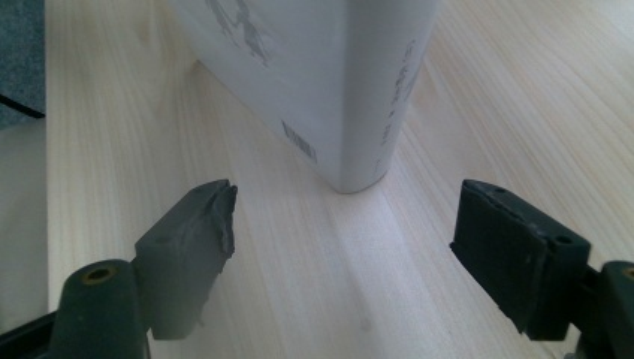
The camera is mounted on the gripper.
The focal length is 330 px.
How much further away from here is the spot at pixel (23, 51) than the spot at pixel (148, 314), in inches? Round it. Use a full sentence. Along the optical axis, the spot at pixel (23, 51) is offset behind the spot at pixel (148, 314) by 37 inches.
Estimate the camera's range to the spot at pixel (217, 75). [inches] Round it. Use a full sentence. Along the camera's viewing axis, the spot at pixel (217, 75) is 9 inches out.
When you look at this photo, can you tell me which of the two, the spot at pixel (349, 84) or the spot at pixel (301, 114), is positioned farther away from the camera that took it? Use a full sentence. In terms of distance to the camera, between the spot at pixel (349, 84) and the spot at pixel (301, 114) the larger belongs to the spot at pixel (301, 114).
Estimate the camera's range to the spot at pixel (231, 100). [inches] Round it. Use a full sentence. Measured from the camera, the spot at pixel (231, 100) is 9 inches away.
The spot at pixel (349, 84) to the spot at pixel (148, 314), how far, in inches? Round it. Use a full sentence. A straight line from the spot at pixel (349, 84) to the spot at pixel (148, 314) would be 4 inches long.
Estimate how far from the lens the spot at pixel (364, 60) is. [inches] Round it. Use a full sentence. In camera coordinates, the spot at pixel (364, 60) has a depth of 4 inches.
How far is the spot at pixel (301, 114) from the spot at pixel (217, 75), in inches? Round it. Use a full sentence. From the spot at pixel (301, 114) to the spot at pixel (217, 75) it is 4 inches.
